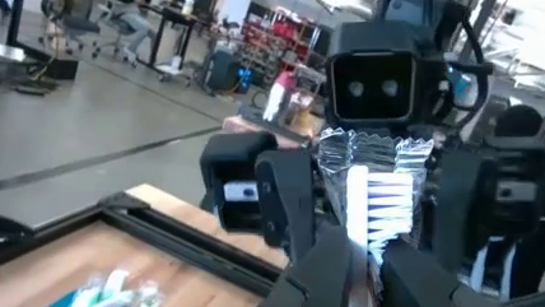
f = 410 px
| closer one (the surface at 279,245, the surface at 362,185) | the surface at 362,185 |
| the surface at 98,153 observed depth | 325.9 centimeters |
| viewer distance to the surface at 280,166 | 21.0 centimeters |
